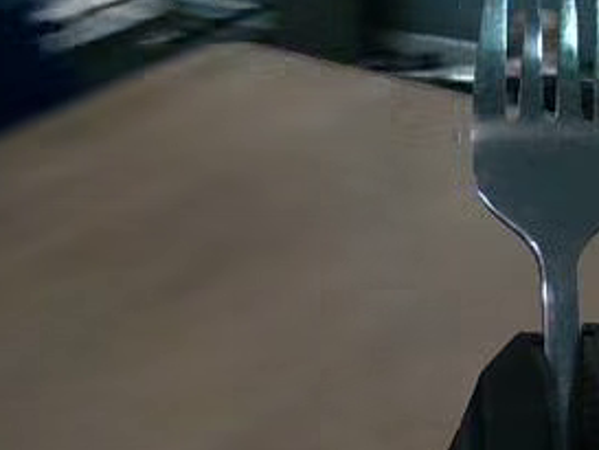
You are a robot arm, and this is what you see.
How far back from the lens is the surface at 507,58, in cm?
13.2 cm
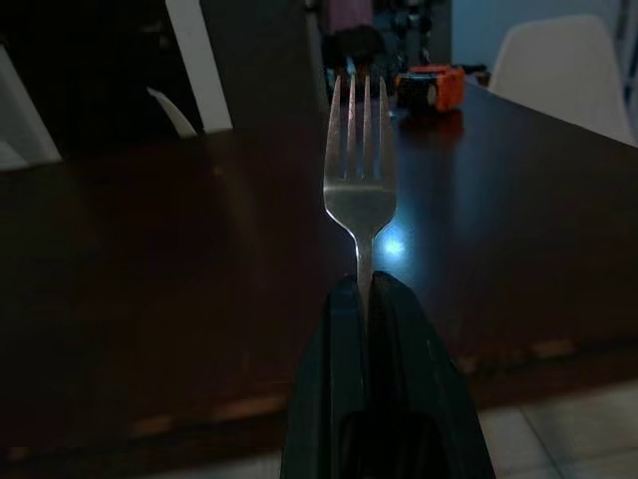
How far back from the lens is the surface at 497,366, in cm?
22.8 cm
